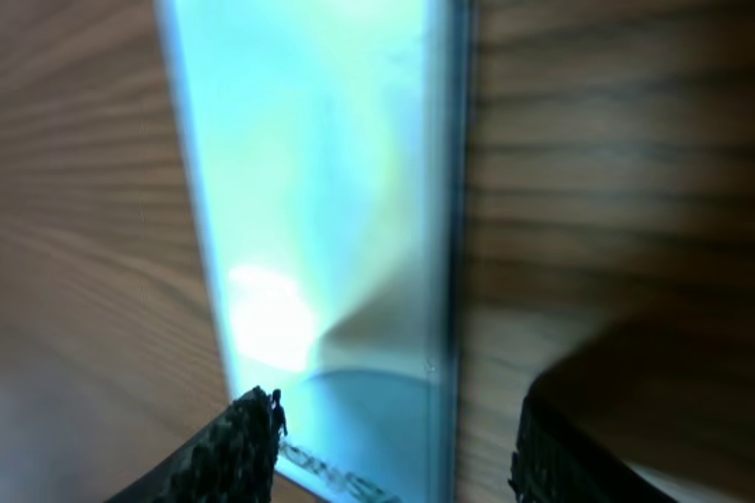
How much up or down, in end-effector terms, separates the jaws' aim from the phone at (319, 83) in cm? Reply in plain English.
About 6.3 cm up.

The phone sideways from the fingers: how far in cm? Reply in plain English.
Something like 1.8 cm to the left.

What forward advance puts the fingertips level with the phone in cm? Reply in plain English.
3.0 cm more.

